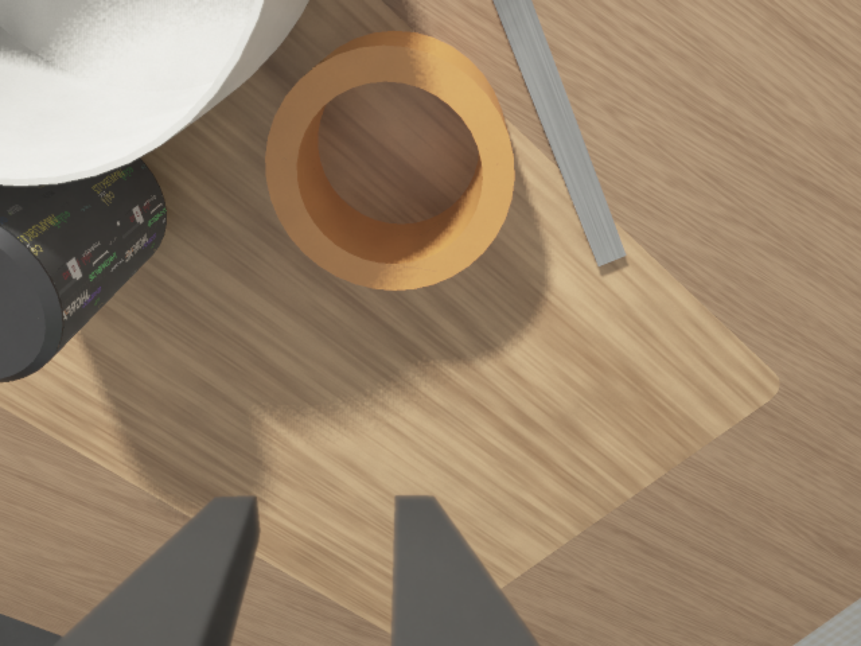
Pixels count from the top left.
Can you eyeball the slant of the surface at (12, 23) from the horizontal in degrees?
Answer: 0
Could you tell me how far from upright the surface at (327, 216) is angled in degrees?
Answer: 0
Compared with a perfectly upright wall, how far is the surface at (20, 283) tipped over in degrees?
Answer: 90
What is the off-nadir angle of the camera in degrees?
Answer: 29
